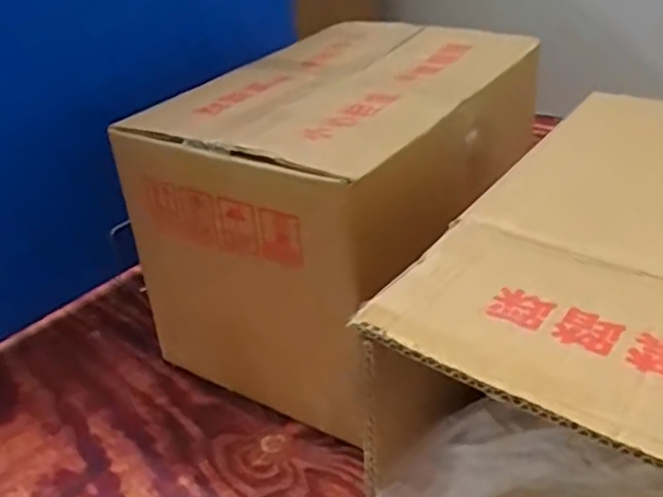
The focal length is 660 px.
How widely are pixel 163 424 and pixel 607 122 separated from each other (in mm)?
475

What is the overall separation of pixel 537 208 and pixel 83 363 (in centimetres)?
50.3

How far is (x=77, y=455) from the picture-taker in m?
0.606

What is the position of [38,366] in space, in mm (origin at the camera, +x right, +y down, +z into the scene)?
(-312, 124, 708)

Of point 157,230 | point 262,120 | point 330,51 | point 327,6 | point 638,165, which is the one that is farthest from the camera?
point 327,6

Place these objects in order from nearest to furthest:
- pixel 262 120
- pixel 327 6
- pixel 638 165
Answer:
1. pixel 638 165
2. pixel 262 120
3. pixel 327 6

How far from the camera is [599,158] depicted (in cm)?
48.7

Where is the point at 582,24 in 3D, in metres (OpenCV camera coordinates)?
(0.553, -0.495, 1.449)

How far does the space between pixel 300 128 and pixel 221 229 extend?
4.19 inches

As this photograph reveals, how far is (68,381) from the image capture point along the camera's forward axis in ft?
2.265

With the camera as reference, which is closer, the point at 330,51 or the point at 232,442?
the point at 232,442

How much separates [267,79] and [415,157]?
21.2 centimetres

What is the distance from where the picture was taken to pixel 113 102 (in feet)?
2.273

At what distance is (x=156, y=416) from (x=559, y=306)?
43.6cm

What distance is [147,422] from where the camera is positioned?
2.099 ft

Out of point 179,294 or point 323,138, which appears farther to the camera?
point 179,294

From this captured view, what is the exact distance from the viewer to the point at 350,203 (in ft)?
1.531

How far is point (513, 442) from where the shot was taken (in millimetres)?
407

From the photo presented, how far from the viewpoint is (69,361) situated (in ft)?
2.332

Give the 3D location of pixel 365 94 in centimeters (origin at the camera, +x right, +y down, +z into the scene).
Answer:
(3.1, -14.0, 59.5)

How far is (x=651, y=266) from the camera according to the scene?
378 millimetres
